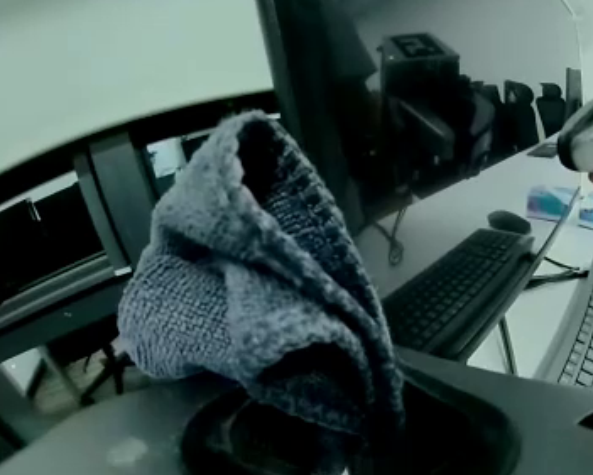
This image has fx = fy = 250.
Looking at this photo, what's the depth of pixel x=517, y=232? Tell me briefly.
Relative to the camera, pixel x=517, y=232 sits at a depth of 44.9 centimetres.
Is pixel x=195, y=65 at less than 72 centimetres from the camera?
yes
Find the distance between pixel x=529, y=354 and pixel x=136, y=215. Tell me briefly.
The actual distance between pixel x=529, y=354 and pixel x=136, y=215 is close to 67.1 centimetres.
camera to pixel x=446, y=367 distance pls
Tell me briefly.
Seen from the camera, pixel x=446, y=367 lies at a depth of 6.5 centimetres.
